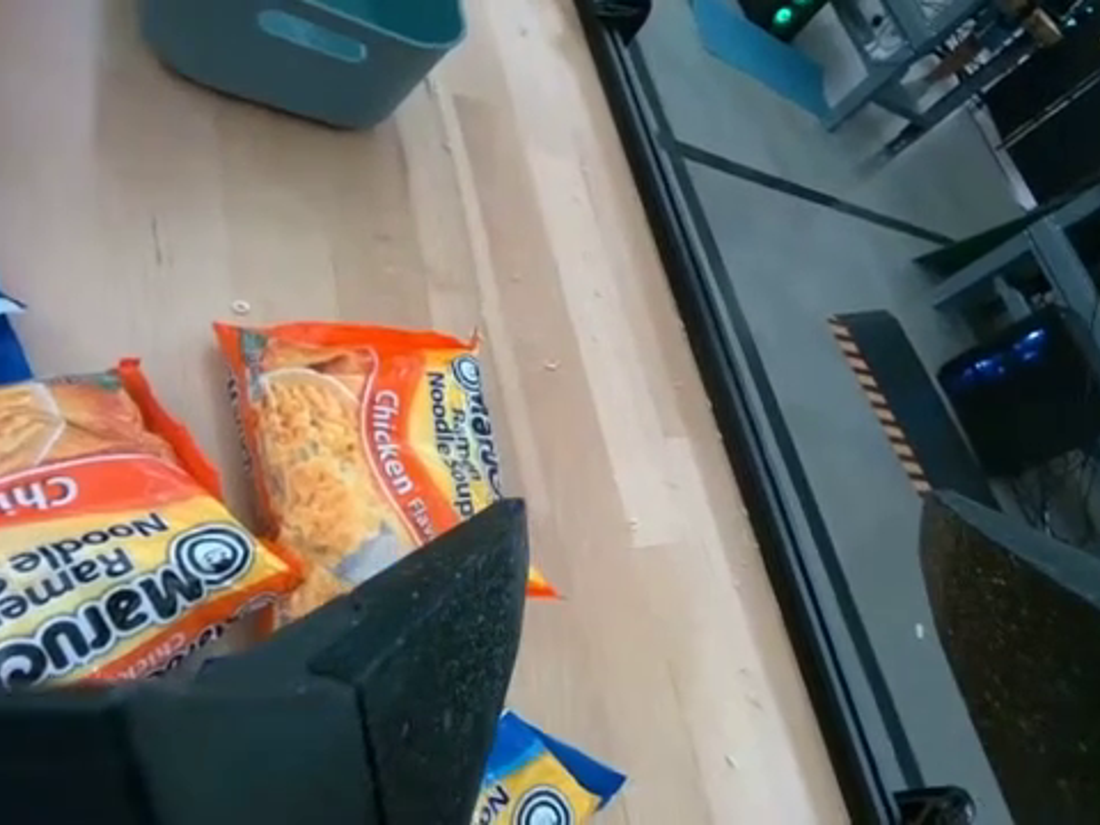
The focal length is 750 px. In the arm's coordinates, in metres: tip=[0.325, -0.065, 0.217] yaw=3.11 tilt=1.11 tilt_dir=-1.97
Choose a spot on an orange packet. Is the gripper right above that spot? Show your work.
Orange packet: at (367, 448)
Where the gripper would land: (299, 778)
Offset right in the picture ≈ -0.017 m (as if seen from straight overhead; perspective puts the point's pixel right of the landing spot)
Offset up in the picture ≈ 0.103 m
Picture right, in the arm's axes = (cos(yaw), sin(yaw)) = (cos(3.11), sin(3.11)) = (-1.000, 0.032)
Picture up, in the arm's axes = (-sin(yaw), cos(yaw)) = (-0.032, -1.000)
Move = offset right * picture right + offset up * picture up = -0.017 * (-1.000, 0.032) + 0.103 * (-0.032, -1.000) = (0.014, -0.104) m
Goal = tip + move = (0.325, -0.065) + (0.014, -0.104) = (0.339, -0.169) m
Distance to move = sqrt(0.014^2 + (-0.104)^2) = 0.105 m
Lined up (within 0.02 m)? 0.105 >= 0.02, so no
